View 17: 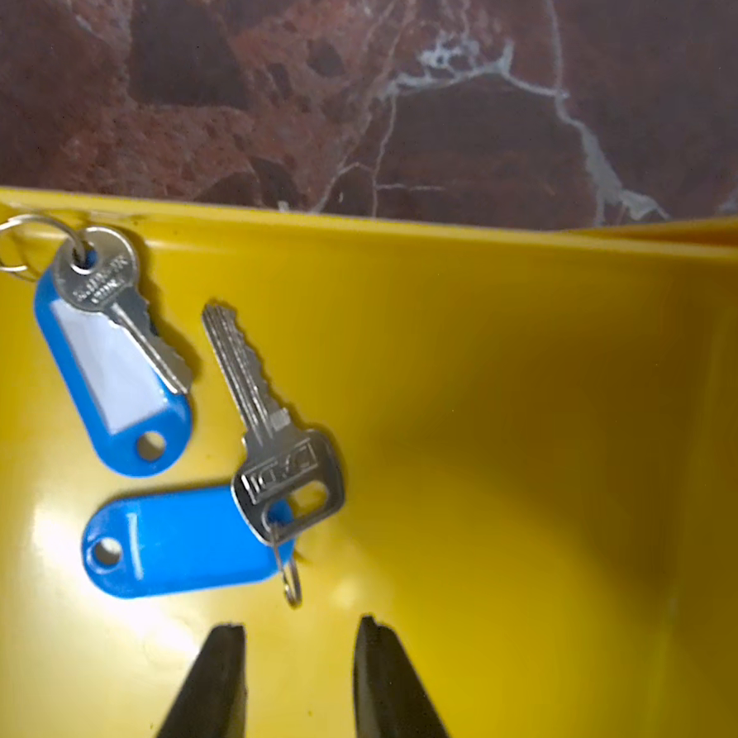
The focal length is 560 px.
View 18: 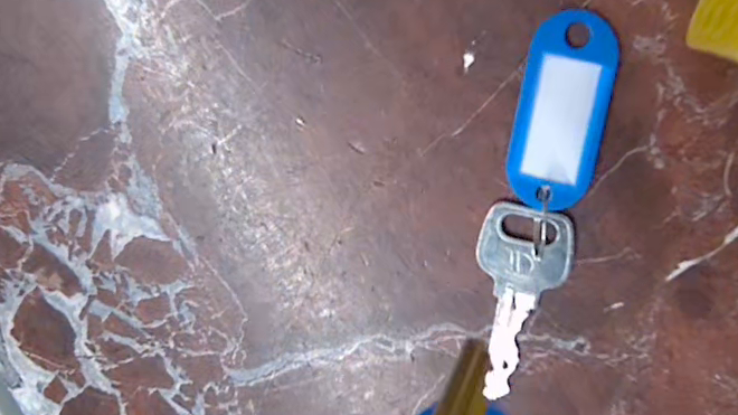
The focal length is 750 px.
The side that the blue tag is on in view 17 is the left.
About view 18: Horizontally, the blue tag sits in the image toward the right.
